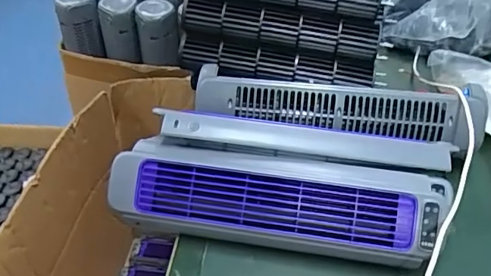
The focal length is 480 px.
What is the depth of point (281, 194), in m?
0.412
